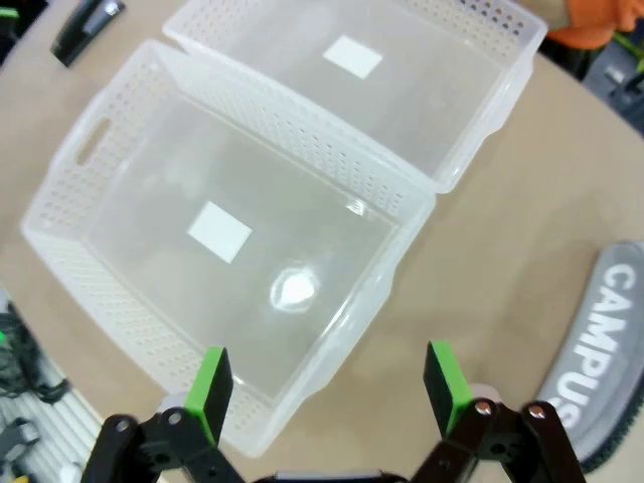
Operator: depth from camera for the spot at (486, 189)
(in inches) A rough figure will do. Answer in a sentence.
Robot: Relative to the camera, the spot at (486, 189) sits at a depth of 12 inches.
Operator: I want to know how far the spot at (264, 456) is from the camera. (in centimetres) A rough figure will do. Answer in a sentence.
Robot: The estimated depth of the spot at (264, 456) from the camera is 28 centimetres.
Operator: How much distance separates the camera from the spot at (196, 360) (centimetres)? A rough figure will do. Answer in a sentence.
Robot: Seen from the camera, the spot at (196, 360) lies at a depth of 28 centimetres.
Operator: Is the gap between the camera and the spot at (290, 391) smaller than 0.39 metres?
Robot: Yep.
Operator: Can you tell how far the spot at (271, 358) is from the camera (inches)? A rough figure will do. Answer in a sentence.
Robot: The camera is separated from the spot at (271, 358) by 11 inches.
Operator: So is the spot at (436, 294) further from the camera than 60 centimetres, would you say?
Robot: Nope.
